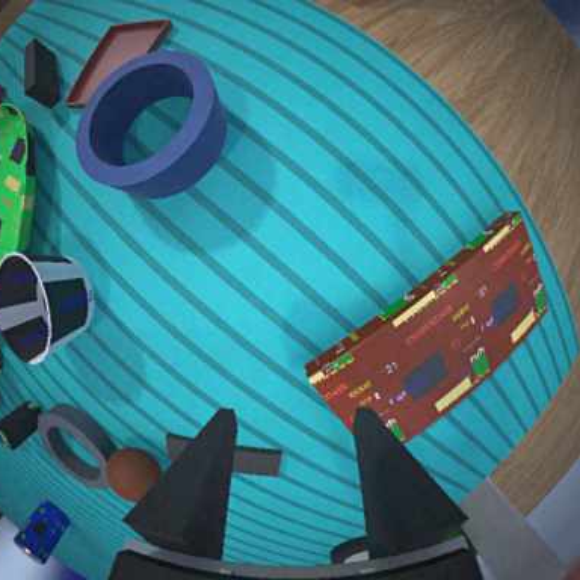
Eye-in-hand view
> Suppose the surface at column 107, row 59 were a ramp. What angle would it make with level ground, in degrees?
1
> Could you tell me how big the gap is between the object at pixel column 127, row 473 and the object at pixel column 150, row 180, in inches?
8
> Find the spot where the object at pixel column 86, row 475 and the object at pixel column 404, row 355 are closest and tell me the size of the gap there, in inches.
9
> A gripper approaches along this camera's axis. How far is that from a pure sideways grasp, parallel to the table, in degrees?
81
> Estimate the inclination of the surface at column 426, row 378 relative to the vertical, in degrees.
90
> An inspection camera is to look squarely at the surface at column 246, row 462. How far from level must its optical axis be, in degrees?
90
